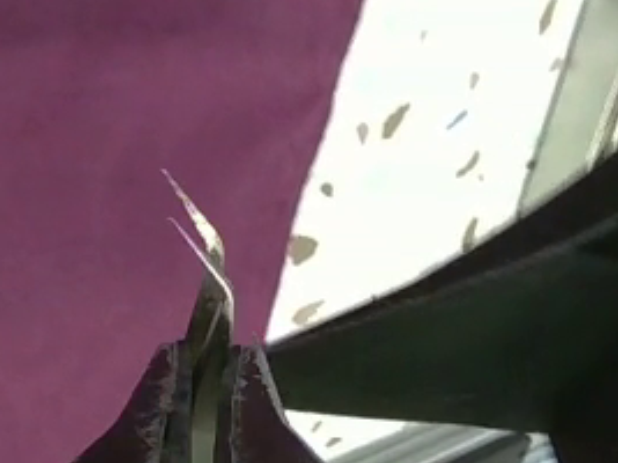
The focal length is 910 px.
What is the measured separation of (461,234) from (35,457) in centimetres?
25.0

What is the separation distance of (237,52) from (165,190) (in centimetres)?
5.5

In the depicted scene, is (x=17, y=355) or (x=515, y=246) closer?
(x=515, y=246)

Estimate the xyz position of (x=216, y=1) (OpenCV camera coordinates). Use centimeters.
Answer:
(-3.0, -7.6, 29.3)

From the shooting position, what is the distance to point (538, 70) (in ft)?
1.502

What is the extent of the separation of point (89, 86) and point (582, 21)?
0.285 metres

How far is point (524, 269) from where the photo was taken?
177 mm

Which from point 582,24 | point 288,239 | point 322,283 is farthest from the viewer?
point 582,24

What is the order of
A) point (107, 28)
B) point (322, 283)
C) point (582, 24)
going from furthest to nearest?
point (582, 24) > point (322, 283) > point (107, 28)

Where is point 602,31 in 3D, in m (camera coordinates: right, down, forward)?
(0.147, -0.101, 0.455)

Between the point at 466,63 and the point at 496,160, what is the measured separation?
0.076 meters

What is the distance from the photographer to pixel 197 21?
0.291 meters

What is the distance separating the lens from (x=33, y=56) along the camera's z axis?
257 millimetres

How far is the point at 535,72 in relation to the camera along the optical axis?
45.7 centimetres

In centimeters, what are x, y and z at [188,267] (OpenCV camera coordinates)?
(-4.6, 1.3, 34.3)

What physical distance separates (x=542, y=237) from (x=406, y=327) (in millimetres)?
32

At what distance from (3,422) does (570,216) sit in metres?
0.223

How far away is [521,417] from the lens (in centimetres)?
21.3

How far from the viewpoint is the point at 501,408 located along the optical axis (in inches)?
8.23

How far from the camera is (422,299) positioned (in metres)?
0.180

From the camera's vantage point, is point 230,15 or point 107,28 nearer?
point 107,28

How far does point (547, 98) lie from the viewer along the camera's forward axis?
47.7 centimetres
